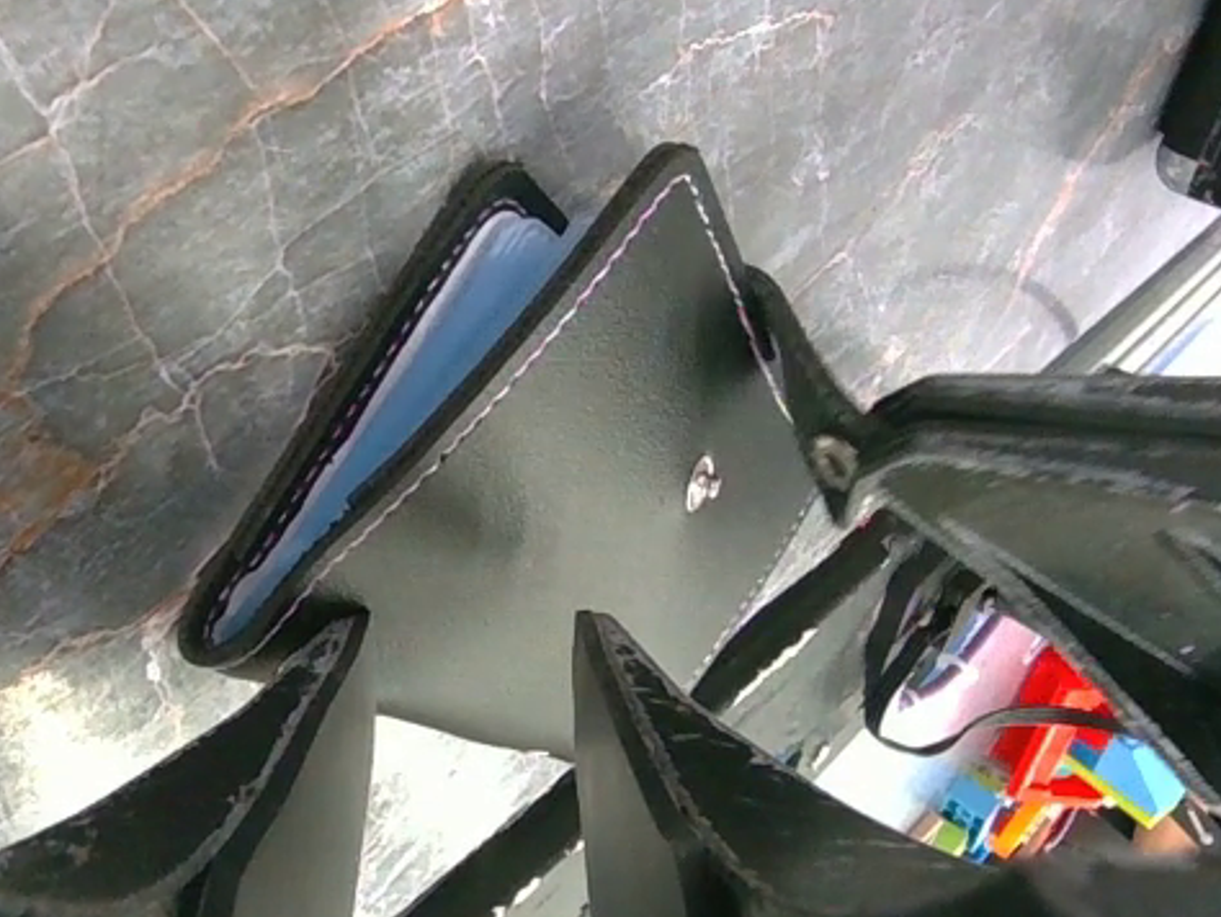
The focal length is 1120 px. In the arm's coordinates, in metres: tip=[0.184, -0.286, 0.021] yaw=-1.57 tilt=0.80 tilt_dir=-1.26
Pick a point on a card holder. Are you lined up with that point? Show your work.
Card holder: at (542, 467)
Going straight down, the gripper lands at: (443, 617)
Offset right in the picture ≈ 0.015 m
Offset up in the picture ≈ 0.019 m
Picture right, in the arm's axes = (cos(yaw), sin(yaw)) = (cos(-1.57), sin(-1.57)) = (0.001, -1.000)
Picture up, in the arm's axes = (-sin(yaw), cos(yaw)) = (1.000, 0.001)
Move = offset right × picture right + offset up × picture up = 0.015 × (0.001, -1.000) + 0.019 × (1.000, 0.001) = (0.019, -0.015) m
Target = tip + move = (0.184, -0.286) + (0.019, -0.015) = (0.203, -0.301) m
Distance to move = √(0.019² + (-0.015)²) = 0.024 m
Lined up (within 0.02 m)? 0.024 ≥ 0.02, so no
